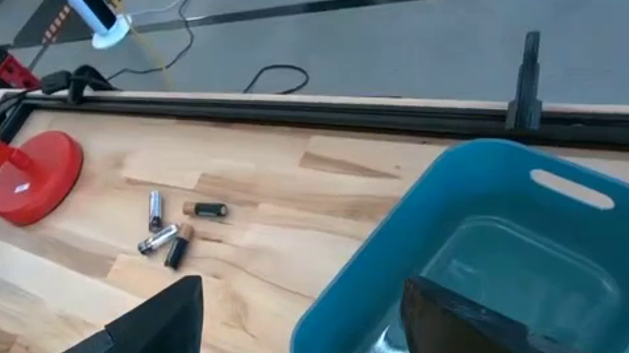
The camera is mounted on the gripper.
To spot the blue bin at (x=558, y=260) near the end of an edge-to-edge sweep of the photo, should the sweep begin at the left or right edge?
left
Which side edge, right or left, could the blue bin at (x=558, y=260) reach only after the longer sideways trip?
left
